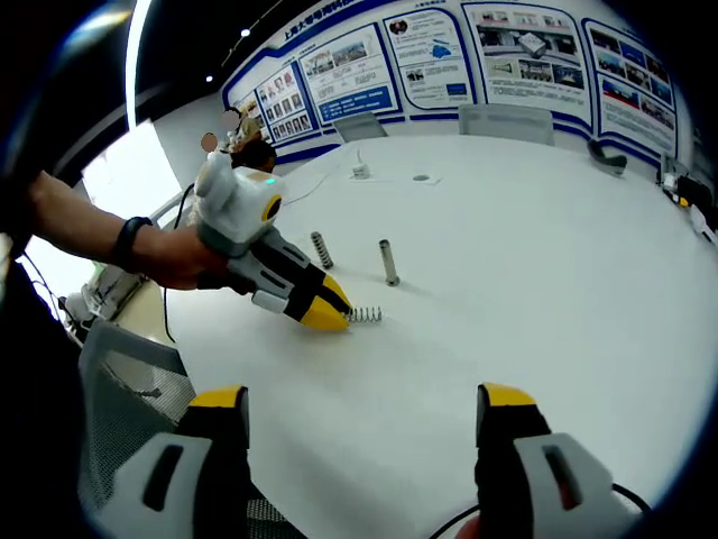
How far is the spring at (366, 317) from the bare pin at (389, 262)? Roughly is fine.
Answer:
Going straight from the spring at (366, 317) to the bare pin at (389, 262) covers 7 centimetres.
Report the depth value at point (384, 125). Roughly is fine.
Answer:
Measured from the camera, point (384, 125) is 212 centimetres away.
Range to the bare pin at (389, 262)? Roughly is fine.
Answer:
The bare pin at (389, 262) has a depth from the camera of 26 centimetres.
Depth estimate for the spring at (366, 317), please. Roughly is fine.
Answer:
The scene depth at the spring at (366, 317) is 25 centimetres.
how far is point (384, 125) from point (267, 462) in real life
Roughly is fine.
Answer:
As the crow flies, point (267, 462) to point (384, 125) is 268 centimetres.
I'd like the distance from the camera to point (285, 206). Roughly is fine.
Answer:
The depth of point (285, 206) is 61 centimetres.
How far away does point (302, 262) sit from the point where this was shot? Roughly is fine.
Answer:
Point (302, 262) has a depth from the camera of 24 centimetres.
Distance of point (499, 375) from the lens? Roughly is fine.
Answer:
Relative to the camera, point (499, 375) sits at a depth of 17 centimetres.
